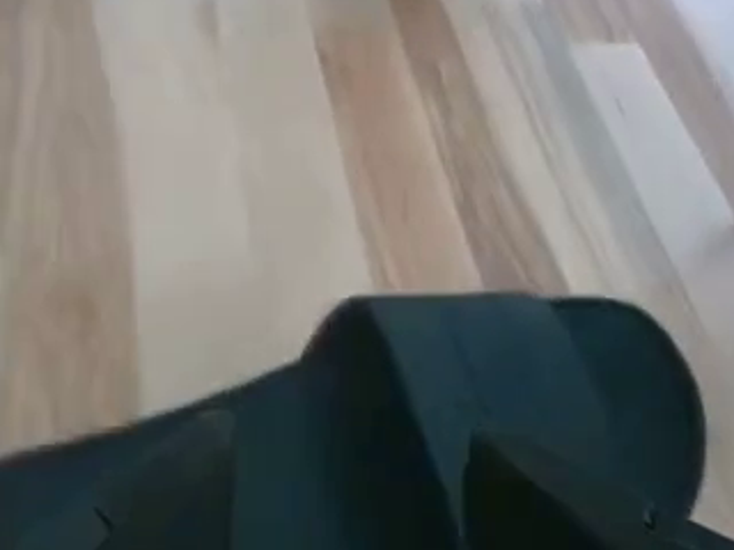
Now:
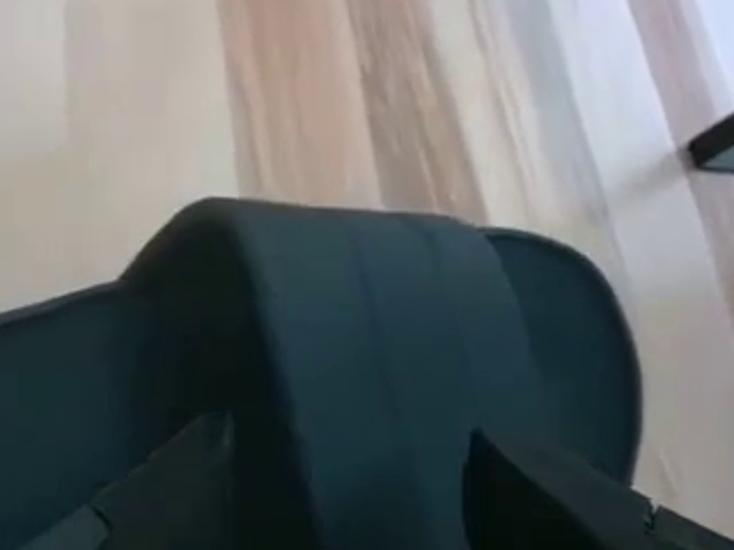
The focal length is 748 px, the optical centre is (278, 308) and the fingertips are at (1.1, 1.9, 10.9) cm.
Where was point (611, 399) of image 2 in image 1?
[675, 426]
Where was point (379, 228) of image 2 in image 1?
[466, 305]
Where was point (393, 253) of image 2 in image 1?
[480, 314]
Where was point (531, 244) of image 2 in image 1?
[597, 306]
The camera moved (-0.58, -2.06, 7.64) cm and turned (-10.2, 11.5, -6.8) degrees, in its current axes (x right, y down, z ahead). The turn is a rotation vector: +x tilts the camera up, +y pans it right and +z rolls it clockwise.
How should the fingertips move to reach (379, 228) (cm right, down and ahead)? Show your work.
Match in image 1: (466, 305)
Lens distortion: small
With the camera's turn undone = (466, 305) rotated by (10.2, -11.5, 6.8) degrees = (321, 186)
Shift in x = 321 - 379 = -58 px
Pixels from centre = 321 - 278 = 43 px
Depth = (focal length * move right - pixels from centre * move ahead) / shift = (748 * (-0.58) - 43 * 7.64) / (-58) = (-433.84 - 328.52) / (-58) = -762.36 / (-58) = 13.1 cm
Right of the camera = (x - centre x) * depth / focal length = (379 - 278) * 13.1 / 748 = 1.8 cm
Down from the camera = (y - centre y) * depth / focal length = (228 - 308) * 13.1 / 748 = -1.4 cm
Offset = (right, down, depth) - fingertips = (1.8, -1.4, 13.1) - (1.1, 1.9, 10.9) = (0.7, -3.3, 2.2) cm
Would closing now pinch that exact spot? no
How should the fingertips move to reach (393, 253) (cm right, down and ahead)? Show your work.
Match in image 1: (480, 314)
Lens distortion: small
With the camera's turn undone = (480, 314) rotated by (10.2, -11.5, 6.8) degrees = (332, 196)
Shift in x = 332 - 393 = -61 px
Pixels from centre = 332 - 278 = 54 px
Depth = (focal length * move right - pixels from centre * move ahead) / shift = (748 * (-0.58) - 54 * 7.64) / (-61) = (-433.84 - 412.56) / (-61) = -846.4 / (-61) = 13.9 cm
Right of the camera = (x - centre x) * depth / focal length = (393 - 278) * 13.9 / 748 = 2.1 cm
Down from the camera = (y - centre y) * depth / focal length = (253 - 308) * 13.9 / 748 = -1.0 cm
Offset = (right, down, depth) - fingertips = (2.1, -1.0, 13.9) - (1.1, 1.9, 10.9) = (1.0, -2.9, 3.0) cm
Would closing now pinch that exact spot? no
